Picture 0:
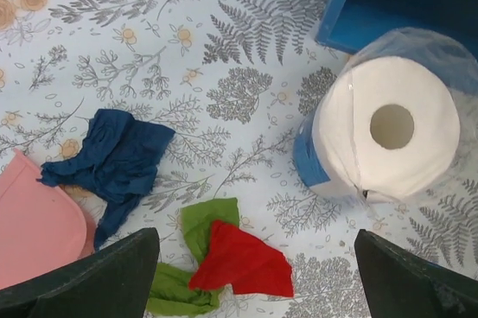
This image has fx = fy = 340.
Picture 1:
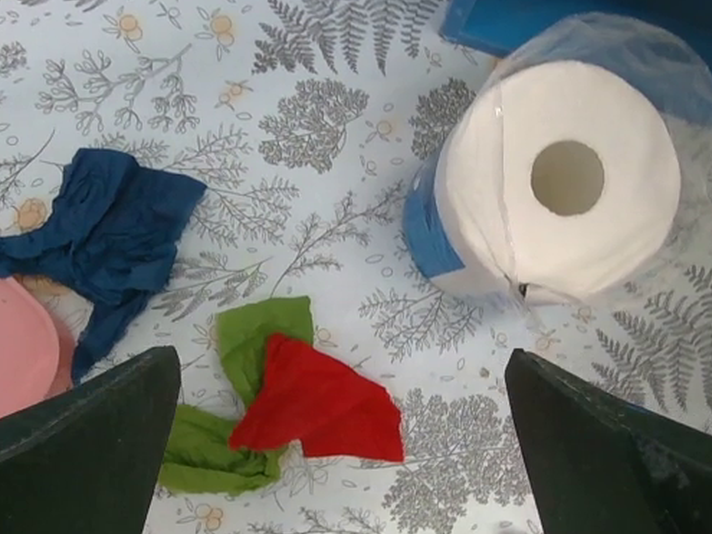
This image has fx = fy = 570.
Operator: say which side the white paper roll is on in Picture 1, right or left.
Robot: Right.
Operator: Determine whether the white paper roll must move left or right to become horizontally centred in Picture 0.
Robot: Left.
